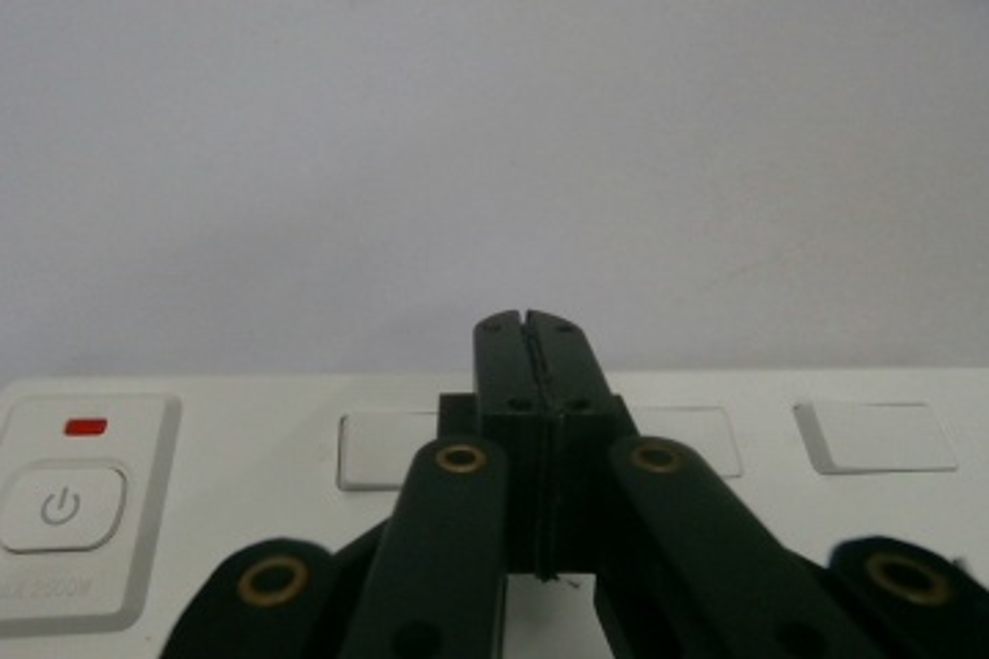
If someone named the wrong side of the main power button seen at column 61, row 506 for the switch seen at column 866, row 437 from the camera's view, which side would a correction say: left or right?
right
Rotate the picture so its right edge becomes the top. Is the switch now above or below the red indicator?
above
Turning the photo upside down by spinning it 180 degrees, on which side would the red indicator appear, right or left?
right
